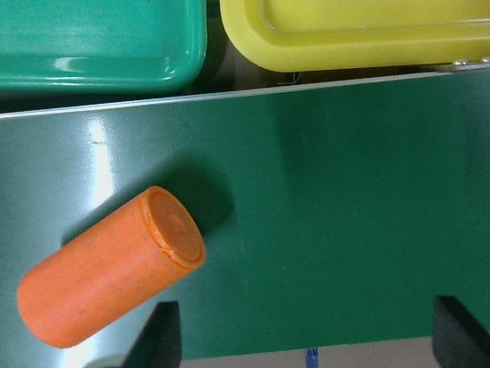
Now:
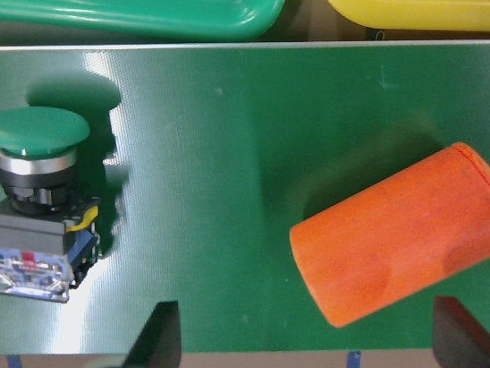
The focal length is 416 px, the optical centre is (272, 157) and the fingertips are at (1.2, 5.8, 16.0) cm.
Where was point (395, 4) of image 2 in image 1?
[298, 52]
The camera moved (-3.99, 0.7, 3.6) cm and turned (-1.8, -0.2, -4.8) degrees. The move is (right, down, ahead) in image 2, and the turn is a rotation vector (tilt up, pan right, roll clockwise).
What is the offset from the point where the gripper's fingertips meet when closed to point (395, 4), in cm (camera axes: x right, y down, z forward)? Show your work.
In image 1: (298, 52)
Lens distortion: small
Without the rotation = (298, 52) rotated by (1.8, 0.2, 4.8) degrees = (309, 41)
Shift in x = 309 - 395 = -86 px
Pixels from centre = 309 - 272 = 37 px
Depth = (focal length · move right - pixels from centre · move ahead) / shift = (416 · (-3.99) - 37 · 3.6) / (-86) = (-1659.84 - 133.2) / (-86) = -1793.04 / (-86) = 20.8 cm
Right of the camera = (x - centre x) · depth / focal length = (395 - 272) · 20.8 / 416 = 6.2 cm
Down from the camera = (y - centre y) · depth / focal length = (4 - 157) · 20.8 / 416 = -7.7 cm
From the fingertips = (right, down, depth) - fingertips = (6.2, -7.7, 20.8) - (1.2, 5.8, 16.0) = (5.0, -13.5, 4.8) cm
Is that point where the fingertips would close? no
